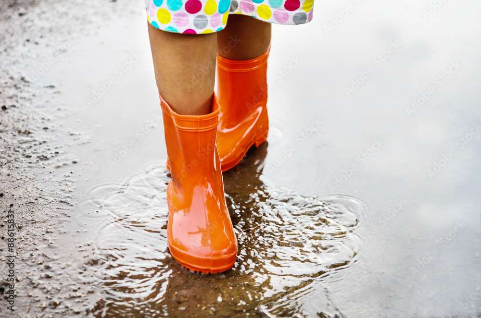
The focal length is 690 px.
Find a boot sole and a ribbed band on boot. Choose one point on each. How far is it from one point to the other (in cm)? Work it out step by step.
Boot sole: at (204, 269), depth ~ 93.1 cm
Ribbed band on boot: at (193, 119), depth ~ 91.5 cm
Difference across the image ~ 20.4 cm
Depth difference = 93.1 - 91.5 = 1.6 cm
Total distance = sqrt(difference across the image**2 + depth difference**2) = sqrt(20.4**2 + 1.6**2) = 20.5 cm
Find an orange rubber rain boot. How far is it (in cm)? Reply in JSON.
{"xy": [197, 194], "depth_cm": 96.2}
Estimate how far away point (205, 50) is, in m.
0.893
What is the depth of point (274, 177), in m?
1.133
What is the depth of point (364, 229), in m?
1.015
